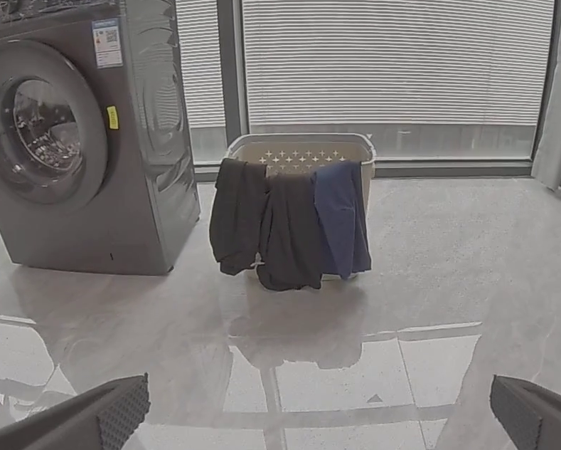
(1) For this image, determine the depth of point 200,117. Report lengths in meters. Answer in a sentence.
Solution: The camera depth at point 200,117 is 1.60 m.
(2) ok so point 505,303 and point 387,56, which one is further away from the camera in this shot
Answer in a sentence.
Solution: Between point 505,303 and point 387,56, the object deeper in the scene is point 387,56.
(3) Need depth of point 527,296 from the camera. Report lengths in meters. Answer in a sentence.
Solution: The distance from the camera to point 527,296 is 0.89 m.
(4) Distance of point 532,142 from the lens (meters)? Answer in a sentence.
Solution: The camera depth at point 532,142 is 1.60 m.
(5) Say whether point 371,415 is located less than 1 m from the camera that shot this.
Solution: Yes
